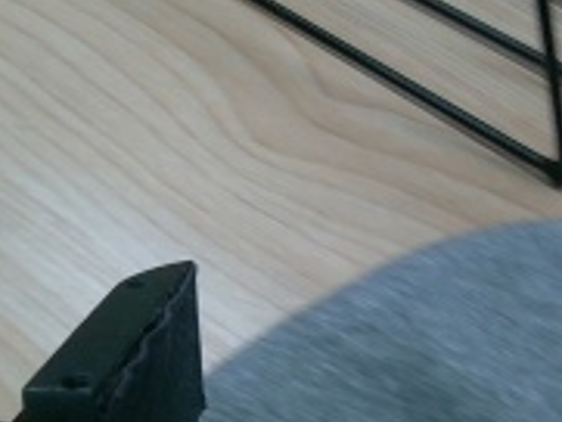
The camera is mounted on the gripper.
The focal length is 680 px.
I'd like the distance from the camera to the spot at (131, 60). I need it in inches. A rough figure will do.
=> 8 inches
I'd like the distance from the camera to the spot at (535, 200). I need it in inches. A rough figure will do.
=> 7 inches
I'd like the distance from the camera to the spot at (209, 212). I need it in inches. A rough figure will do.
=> 7 inches
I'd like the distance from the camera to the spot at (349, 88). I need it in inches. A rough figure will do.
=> 7 inches
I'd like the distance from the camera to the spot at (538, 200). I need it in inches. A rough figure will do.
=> 7 inches
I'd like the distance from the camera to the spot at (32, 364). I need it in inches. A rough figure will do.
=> 6 inches
